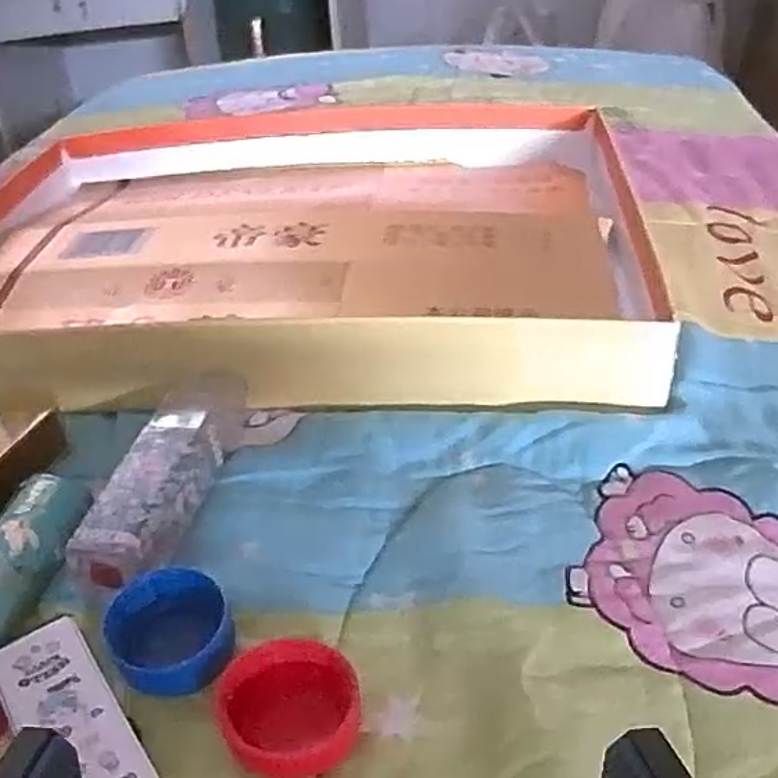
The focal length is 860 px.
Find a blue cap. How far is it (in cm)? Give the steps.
Location: (167, 630)
Opposite edges: (113, 661), (227, 604)
Size in pixels = sqrt((227 - 113)^2 + (661 - 604)^2) = 127 px
Actual size ≈ 3.0 cm
Distance from the camera = focal length * actual size / size in pixels = 860 * 3.0 / 127 = 20.3 cm
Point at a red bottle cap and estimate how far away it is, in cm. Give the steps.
Location: (290, 699)
Opposite edges: (217, 718), (360, 700)
Size in pixels = sqrt((360 - 217)^2 + (718 - 700)^2) = 144 px
Actual size ≈ 3.1 cm
Distance from the camera = focal length * actual size / size in pixels = 860 * 3.1 / 144 = 18.5 cm
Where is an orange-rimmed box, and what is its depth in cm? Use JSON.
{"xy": [390, 179], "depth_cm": 39.4}
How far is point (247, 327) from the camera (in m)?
0.250
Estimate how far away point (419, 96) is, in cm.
53.6
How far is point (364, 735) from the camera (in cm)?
17.8
